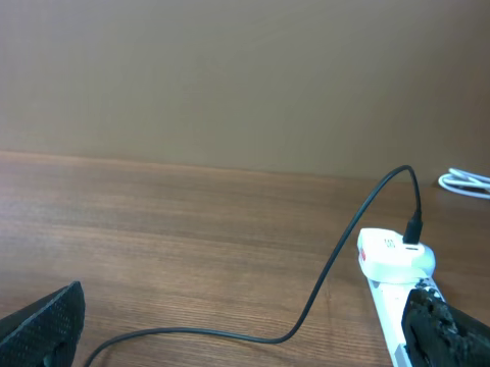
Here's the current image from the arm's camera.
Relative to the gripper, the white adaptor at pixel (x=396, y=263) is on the right.
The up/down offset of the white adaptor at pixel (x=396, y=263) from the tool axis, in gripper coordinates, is 13.6 cm down.
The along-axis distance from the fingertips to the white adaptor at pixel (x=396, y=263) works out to 19.1 cm.
